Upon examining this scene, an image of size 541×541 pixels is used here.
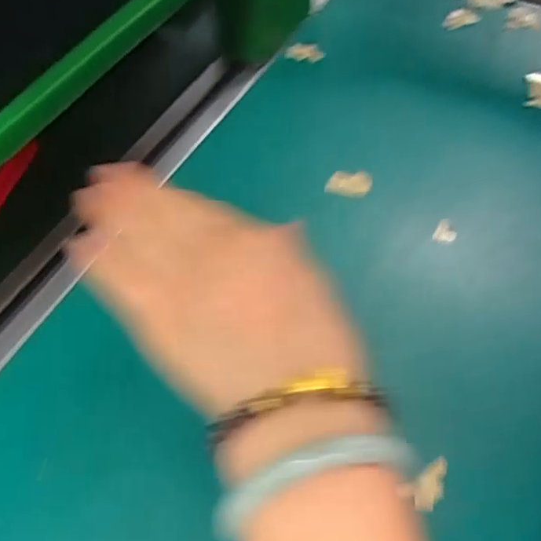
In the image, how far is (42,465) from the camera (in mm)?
265

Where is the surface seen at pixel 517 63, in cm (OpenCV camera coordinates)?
(19.8, -16.4, 47.8)

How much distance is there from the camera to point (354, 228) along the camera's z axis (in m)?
0.452

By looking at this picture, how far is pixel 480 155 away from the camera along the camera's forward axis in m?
0.456

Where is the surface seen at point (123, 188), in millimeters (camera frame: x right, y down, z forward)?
(-71, -39, 267)

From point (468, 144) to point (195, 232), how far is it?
29.9cm

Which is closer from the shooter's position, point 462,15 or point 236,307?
point 236,307

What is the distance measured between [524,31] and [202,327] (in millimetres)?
424

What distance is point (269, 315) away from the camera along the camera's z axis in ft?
0.653

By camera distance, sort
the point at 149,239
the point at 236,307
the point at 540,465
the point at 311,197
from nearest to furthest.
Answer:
the point at 236,307
the point at 149,239
the point at 540,465
the point at 311,197

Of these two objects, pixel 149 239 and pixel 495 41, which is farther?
pixel 495 41

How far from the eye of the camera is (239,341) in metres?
0.196

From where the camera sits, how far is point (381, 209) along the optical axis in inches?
17.80

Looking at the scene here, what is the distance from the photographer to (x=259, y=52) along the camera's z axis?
1.525 ft

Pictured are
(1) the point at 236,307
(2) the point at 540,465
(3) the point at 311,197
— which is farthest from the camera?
(3) the point at 311,197

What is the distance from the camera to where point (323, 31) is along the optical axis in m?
0.476

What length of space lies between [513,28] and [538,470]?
364 millimetres

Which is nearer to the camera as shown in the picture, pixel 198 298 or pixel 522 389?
pixel 198 298

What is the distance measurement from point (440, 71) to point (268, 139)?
15.7 centimetres

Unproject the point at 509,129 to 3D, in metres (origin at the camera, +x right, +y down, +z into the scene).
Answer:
(0.187, -0.108, 0.456)

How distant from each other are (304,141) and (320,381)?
0.304 m

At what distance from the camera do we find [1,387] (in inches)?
10.75

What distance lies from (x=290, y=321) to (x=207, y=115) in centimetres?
27.0
